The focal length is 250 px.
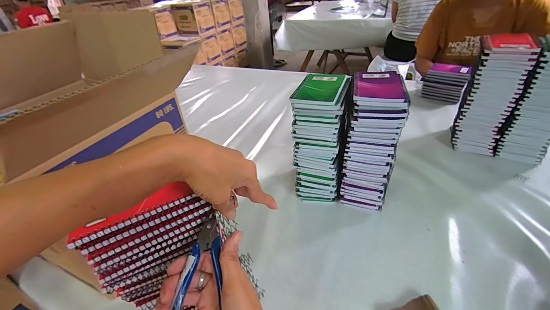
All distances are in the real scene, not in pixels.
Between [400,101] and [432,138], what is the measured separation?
46.2 cm

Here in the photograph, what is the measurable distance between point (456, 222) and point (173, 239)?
0.578 metres

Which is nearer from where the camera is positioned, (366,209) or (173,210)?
(173,210)

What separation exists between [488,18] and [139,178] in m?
1.491

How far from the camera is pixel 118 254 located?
0.872 ft

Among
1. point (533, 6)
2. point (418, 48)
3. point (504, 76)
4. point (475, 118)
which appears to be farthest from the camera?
point (418, 48)

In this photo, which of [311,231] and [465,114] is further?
[465,114]

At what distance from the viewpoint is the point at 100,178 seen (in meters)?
0.186

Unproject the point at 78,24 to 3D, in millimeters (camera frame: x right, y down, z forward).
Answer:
(-421, -279, 543)

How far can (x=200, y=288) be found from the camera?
0.277m

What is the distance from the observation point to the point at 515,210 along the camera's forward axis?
1.842ft

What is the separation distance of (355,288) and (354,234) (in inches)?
4.53

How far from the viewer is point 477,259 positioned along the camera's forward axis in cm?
47.9

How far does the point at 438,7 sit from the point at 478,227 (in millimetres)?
1131

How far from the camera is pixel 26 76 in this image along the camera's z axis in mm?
514

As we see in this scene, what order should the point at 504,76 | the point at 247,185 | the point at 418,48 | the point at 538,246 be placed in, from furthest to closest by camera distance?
the point at 418,48 > the point at 504,76 > the point at 538,246 > the point at 247,185

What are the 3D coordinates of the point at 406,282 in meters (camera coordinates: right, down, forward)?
(0.238, 0.229, 0.457)

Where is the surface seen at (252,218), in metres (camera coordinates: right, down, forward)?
(-0.054, 0.151, 0.603)

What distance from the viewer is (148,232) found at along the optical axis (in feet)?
0.901

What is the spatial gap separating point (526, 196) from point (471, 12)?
3.048ft

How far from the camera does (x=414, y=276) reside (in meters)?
0.463

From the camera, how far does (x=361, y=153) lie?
51.0 centimetres

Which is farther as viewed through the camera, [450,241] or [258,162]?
[258,162]
